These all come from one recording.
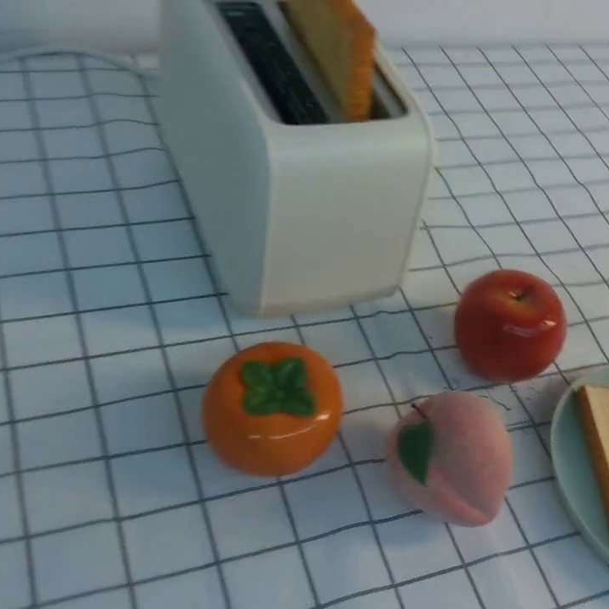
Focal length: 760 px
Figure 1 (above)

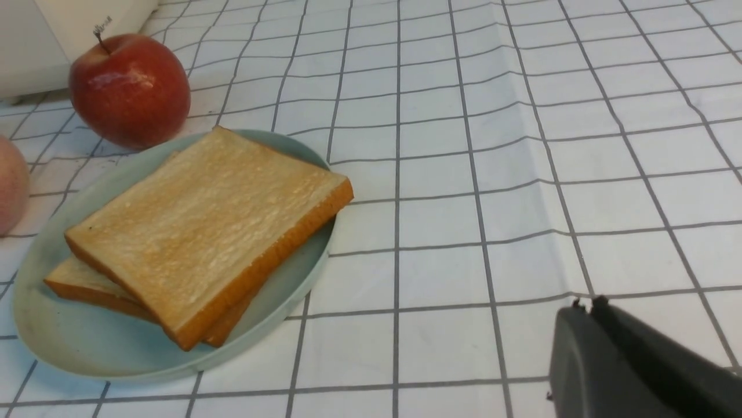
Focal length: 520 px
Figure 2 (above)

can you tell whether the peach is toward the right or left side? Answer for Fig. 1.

right

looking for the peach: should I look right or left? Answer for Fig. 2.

left

